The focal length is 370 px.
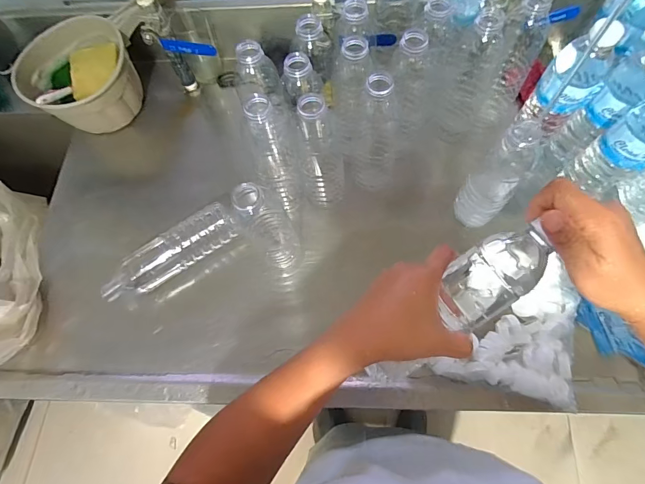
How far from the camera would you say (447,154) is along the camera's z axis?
0.65 m

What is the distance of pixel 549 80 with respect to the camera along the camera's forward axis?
473 millimetres

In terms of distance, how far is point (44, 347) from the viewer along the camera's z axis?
56.4 centimetres

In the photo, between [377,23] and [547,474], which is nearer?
[377,23]

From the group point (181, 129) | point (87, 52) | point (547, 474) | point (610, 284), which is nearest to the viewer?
point (610, 284)

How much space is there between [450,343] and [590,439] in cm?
130.2

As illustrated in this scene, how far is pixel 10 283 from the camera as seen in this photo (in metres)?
0.55

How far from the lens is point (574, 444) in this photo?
3.928ft

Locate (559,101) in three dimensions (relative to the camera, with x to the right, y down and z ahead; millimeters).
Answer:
(308, -182, 480)

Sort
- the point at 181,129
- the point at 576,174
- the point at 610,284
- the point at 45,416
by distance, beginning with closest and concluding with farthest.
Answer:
the point at 610,284 < the point at 576,174 < the point at 181,129 < the point at 45,416

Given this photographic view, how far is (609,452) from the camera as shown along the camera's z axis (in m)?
1.17

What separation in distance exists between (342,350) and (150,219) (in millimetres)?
491

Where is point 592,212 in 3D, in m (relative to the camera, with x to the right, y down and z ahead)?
(0.204, -0.022, 0.277)

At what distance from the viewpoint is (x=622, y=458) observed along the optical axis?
3.779ft

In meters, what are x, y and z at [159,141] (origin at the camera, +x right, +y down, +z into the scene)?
(-0.302, -0.187, 0.696)

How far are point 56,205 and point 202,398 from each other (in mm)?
423

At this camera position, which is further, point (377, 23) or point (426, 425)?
point (426, 425)

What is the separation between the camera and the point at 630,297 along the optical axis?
0.28 m

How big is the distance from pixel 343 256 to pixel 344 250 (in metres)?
0.01

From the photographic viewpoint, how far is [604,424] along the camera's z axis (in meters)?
1.18

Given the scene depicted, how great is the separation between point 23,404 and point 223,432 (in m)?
1.42

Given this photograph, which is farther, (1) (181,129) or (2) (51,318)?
(1) (181,129)

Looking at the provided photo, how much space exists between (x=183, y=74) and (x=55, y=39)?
22.1 cm
